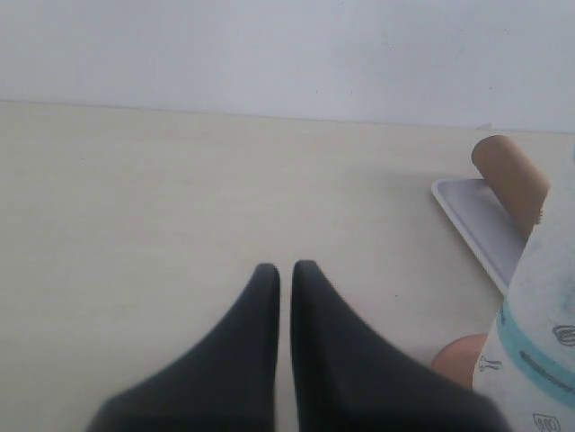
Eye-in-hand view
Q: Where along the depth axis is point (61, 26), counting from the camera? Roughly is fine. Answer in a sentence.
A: In this image, the depth of point (61, 26) is roughly 579 millimeters.
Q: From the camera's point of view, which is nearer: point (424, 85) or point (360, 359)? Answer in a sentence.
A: Comparing point (424, 85) with point (360, 359), the nearer to the camera is point (360, 359).
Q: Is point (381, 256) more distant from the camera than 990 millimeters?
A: No.
